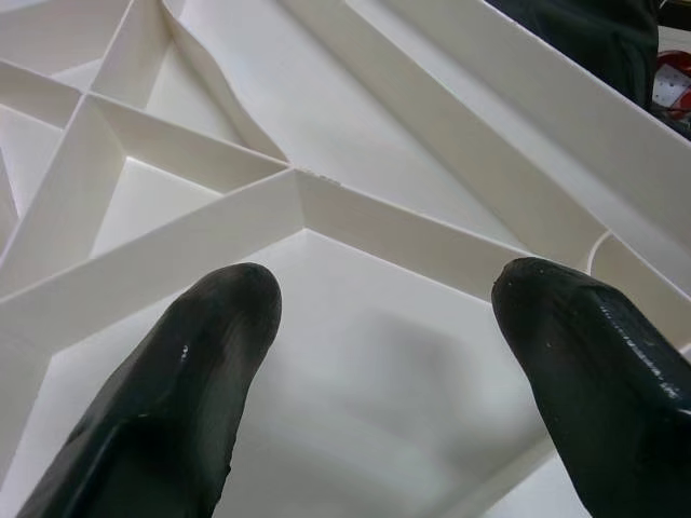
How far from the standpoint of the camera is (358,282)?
0.147m

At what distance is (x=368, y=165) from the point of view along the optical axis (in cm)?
17.3

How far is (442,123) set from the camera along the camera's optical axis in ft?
0.568

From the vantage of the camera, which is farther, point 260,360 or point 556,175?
point 556,175

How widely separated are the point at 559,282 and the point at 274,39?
18.5 centimetres

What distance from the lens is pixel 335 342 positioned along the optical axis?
0.445 ft

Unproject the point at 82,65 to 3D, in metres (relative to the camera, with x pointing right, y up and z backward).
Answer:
(-0.127, 0.090, -0.207)

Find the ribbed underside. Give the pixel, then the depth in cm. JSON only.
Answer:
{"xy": [355, 130], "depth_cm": 18.3}

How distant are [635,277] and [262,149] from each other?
0.133 m

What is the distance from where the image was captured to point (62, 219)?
0.141m

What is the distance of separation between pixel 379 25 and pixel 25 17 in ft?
0.524

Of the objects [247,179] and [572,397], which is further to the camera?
[247,179]

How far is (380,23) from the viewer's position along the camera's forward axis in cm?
21.4

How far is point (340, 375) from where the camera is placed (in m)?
0.131

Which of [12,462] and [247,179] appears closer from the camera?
[12,462]

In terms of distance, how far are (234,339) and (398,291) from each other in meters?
0.079

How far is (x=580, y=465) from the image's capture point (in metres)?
0.070

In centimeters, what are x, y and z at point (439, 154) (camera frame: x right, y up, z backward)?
(3.6, 4.0, -17.6)
